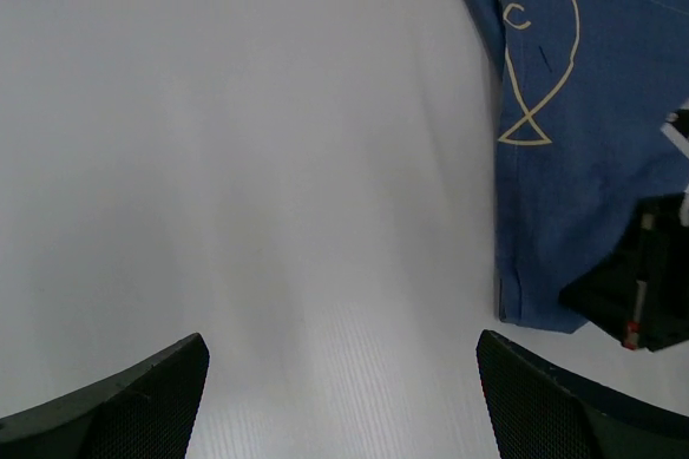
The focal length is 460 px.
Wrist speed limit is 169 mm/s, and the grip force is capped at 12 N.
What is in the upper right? It is a blue cloth with a yellow fish-shaped outline on it.
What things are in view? A blue cloth with a yellow fish outline, a dark object at the right edge, a pale surface and two black gripper fingers.
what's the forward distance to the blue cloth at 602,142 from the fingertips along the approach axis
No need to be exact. About 0.31 metres.
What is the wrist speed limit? 169 mm/s
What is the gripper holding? The gripper isn't holding anything.
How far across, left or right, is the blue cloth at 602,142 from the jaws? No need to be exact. 0.26 metres to the right.
